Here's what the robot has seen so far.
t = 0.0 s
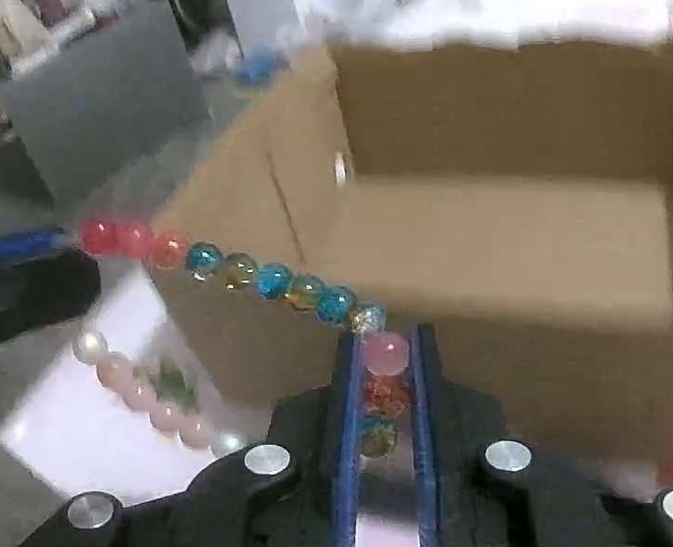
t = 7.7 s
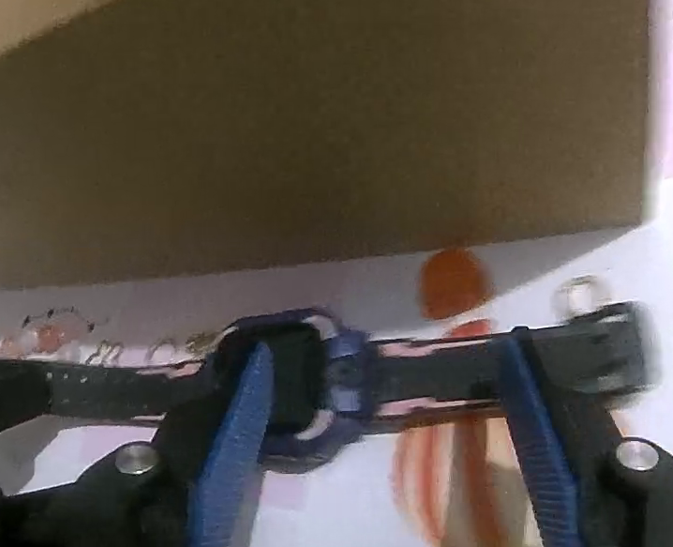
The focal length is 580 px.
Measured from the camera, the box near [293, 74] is 10.9 centimetres away.
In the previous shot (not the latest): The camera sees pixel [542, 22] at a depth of 58.9 centimetres.
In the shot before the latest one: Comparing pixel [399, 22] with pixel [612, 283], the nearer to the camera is pixel [612, 283].
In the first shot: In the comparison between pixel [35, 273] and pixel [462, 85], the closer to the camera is pixel [35, 273].
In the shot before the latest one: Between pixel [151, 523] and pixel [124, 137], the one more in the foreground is pixel [151, 523].
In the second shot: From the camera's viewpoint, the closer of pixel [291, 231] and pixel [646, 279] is pixel [646, 279].
